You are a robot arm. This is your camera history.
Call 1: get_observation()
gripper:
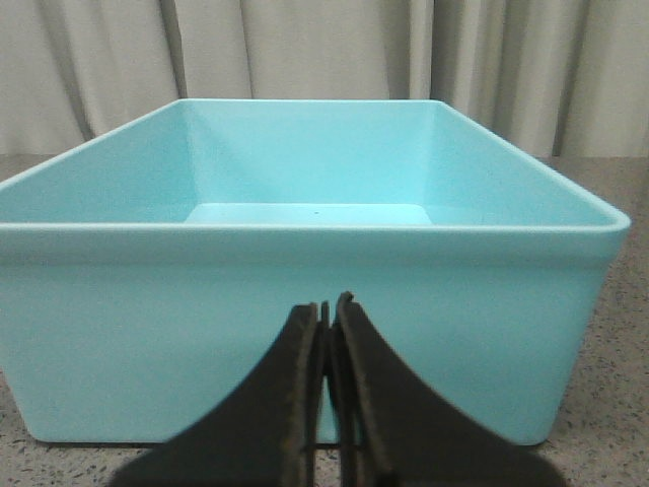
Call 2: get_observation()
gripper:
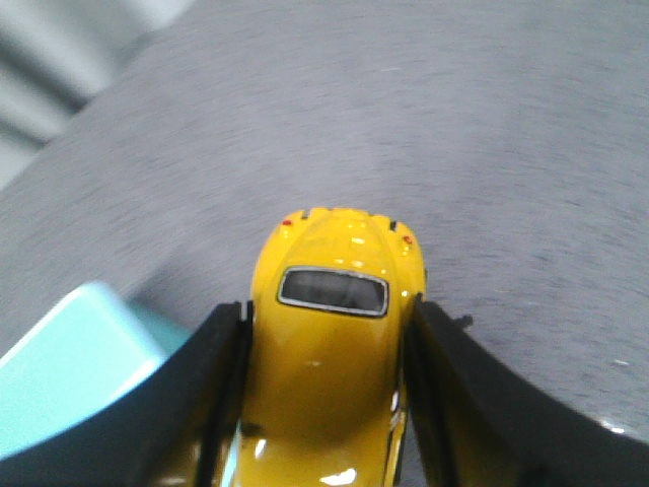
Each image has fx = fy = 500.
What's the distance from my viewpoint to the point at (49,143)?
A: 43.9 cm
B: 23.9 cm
A
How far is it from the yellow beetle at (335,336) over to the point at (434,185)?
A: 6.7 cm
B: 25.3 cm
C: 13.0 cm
B
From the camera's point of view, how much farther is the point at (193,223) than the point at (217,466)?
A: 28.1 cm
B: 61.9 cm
A
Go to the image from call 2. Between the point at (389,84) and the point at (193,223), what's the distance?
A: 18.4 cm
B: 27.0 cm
A
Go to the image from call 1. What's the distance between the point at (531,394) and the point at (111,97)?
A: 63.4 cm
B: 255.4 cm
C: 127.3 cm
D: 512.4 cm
A
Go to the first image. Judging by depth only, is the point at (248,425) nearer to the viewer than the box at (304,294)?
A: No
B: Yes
B
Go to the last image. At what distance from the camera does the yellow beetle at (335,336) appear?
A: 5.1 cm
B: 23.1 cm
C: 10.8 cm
C
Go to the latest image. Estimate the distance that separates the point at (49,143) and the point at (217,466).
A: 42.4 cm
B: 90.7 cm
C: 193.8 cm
A
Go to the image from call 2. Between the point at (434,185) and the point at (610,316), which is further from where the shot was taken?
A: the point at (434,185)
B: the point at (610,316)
A
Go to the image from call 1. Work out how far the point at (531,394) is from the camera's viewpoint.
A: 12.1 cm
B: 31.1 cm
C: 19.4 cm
C
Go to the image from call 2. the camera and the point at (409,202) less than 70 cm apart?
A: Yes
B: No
A
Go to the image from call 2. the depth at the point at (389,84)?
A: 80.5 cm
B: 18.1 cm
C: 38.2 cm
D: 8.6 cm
C
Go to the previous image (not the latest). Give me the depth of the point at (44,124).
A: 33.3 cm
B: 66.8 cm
B
